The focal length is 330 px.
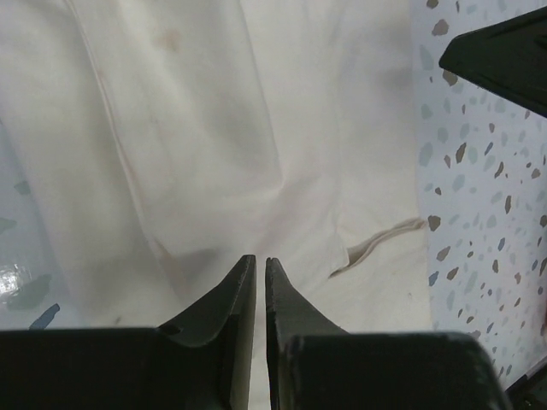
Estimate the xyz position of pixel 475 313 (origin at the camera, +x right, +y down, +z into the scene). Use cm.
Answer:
(22.1, 11.8, 37.0)

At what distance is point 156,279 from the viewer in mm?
179

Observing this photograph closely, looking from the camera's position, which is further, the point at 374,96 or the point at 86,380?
the point at 374,96

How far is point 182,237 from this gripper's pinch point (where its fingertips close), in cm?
5.5

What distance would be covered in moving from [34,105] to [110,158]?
37 mm

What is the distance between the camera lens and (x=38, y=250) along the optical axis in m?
0.154

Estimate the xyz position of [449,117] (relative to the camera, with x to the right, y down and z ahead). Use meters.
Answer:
(0.149, -0.079, 0.288)

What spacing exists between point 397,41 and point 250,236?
0.179 m

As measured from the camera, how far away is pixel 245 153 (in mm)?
197

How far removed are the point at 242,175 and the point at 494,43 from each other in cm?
13.7

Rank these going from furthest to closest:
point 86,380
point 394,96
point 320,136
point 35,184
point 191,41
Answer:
1. point 394,96
2. point 320,136
3. point 191,41
4. point 35,184
5. point 86,380

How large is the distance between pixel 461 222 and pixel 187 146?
0.275m

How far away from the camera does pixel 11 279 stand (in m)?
0.151

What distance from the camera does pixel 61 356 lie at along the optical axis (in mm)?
32

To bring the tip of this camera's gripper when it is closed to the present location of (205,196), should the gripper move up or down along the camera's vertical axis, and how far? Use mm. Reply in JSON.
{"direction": "up", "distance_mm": 30}

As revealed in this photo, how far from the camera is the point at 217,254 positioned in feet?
0.622

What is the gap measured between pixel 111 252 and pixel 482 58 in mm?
197

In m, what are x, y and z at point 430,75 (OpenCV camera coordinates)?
(0.122, -0.106, 0.266)

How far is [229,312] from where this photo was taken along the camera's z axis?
3.35 inches

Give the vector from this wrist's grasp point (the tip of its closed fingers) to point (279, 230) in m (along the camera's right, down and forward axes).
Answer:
(0.009, -0.010, 0.062)

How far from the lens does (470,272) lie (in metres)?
0.349

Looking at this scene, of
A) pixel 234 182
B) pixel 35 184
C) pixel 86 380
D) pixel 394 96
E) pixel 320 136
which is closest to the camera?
pixel 86 380

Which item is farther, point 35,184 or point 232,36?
point 232,36

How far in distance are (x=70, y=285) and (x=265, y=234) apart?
0.347ft

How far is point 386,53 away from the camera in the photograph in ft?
0.783

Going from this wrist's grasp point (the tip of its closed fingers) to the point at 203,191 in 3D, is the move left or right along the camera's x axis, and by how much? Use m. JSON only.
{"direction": "left", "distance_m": 0.033}

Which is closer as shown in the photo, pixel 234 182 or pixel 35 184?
pixel 35 184
